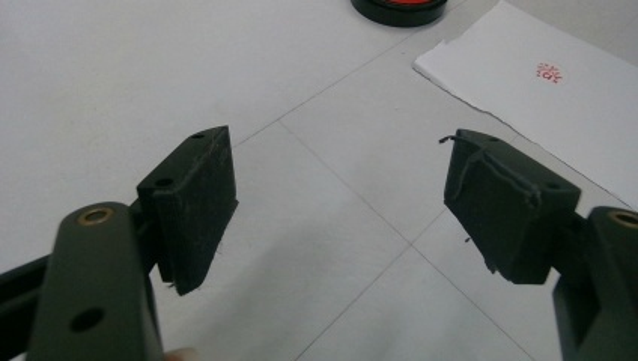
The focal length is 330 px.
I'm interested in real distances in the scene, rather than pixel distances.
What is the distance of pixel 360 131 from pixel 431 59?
0.07 meters

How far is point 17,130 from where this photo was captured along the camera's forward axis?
0.539 feet

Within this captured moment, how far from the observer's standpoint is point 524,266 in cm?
7.8

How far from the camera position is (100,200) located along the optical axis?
0.481ft

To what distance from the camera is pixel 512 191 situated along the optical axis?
7.8 centimetres

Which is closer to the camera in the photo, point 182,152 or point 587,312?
point 587,312

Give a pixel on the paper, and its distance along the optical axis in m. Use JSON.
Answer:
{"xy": [542, 91], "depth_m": 0.193}

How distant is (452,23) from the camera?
224 mm

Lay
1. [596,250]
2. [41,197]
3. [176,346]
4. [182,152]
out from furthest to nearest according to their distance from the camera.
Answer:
[41,197] → [176,346] → [182,152] → [596,250]

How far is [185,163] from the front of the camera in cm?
8.4

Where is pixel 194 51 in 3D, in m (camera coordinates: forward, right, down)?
(0.200, -0.076, -0.079)

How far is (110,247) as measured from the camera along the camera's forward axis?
0.06 metres

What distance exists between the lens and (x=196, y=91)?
0.600ft

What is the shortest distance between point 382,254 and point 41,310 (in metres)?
0.11

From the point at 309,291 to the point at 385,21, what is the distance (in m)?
0.18

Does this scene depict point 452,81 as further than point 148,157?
Yes

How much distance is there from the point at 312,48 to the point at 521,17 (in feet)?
0.51

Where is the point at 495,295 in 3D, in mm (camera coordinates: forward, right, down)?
(132, 72, 47)
